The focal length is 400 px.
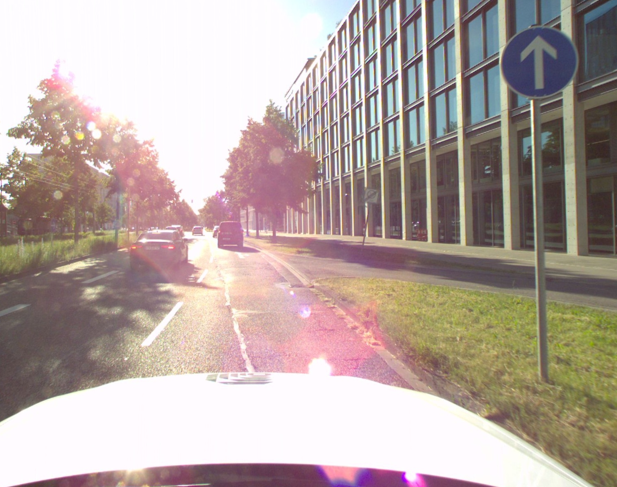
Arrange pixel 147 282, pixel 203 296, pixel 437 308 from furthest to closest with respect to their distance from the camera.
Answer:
pixel 147 282
pixel 203 296
pixel 437 308

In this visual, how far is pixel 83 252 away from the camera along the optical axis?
17.6 m

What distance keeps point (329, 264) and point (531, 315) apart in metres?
9.39

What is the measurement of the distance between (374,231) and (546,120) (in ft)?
90.0

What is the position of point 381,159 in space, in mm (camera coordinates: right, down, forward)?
(6232, -7654, 38367)

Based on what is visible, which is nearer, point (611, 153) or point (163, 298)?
point (163, 298)

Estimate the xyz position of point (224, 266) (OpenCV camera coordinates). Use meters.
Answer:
(-3.29, 0.86, 14.92)

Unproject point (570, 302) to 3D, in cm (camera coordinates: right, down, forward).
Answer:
(420, 95, 768)

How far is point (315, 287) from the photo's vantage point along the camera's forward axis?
10.1m

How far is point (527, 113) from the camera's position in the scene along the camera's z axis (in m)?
22.6

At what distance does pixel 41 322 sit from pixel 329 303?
200 inches

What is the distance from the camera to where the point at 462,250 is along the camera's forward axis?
23.3 m

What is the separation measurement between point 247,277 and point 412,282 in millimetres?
4560

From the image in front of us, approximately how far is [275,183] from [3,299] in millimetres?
23823

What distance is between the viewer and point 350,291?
851cm

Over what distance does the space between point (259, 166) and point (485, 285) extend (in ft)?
69.2

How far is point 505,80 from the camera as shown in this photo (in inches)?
145

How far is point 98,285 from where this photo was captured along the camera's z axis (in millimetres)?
9518

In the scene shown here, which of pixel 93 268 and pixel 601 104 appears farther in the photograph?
pixel 601 104

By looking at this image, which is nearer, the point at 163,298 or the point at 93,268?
the point at 163,298

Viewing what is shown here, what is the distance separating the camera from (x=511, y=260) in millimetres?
18378

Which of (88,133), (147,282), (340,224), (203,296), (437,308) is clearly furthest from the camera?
(340,224)

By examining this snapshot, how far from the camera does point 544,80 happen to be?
3696mm
